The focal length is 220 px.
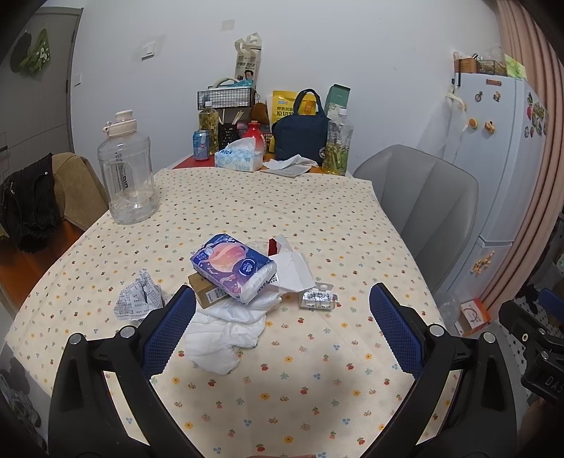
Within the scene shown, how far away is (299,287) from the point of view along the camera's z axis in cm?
22.2

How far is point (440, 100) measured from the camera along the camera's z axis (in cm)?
86.7

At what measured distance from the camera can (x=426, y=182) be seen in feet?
1.961

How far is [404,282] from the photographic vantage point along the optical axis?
0.975 feet

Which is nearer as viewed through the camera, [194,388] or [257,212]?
[194,388]

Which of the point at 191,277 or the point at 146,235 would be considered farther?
the point at 146,235

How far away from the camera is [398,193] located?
67.1cm

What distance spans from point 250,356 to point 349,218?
1.175ft

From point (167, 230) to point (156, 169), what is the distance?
0.995 meters

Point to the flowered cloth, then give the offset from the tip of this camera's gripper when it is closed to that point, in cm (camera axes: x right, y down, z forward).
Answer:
(282, 388), offset (0.1, 12.1, 3.4)

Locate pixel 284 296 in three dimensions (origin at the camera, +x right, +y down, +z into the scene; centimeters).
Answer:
(0.4, 9.1, 26.8)

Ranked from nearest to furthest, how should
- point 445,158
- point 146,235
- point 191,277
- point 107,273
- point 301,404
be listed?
1. point 301,404
2. point 191,277
3. point 107,273
4. point 146,235
5. point 445,158

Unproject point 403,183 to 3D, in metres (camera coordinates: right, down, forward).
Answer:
(0.423, -0.145, 0.657)

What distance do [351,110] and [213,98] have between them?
26.96 inches

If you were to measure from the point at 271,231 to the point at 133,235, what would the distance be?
0.269m

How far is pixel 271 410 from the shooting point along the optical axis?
14.3cm

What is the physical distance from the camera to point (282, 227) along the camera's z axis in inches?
16.06

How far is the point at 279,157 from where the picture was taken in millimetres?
781
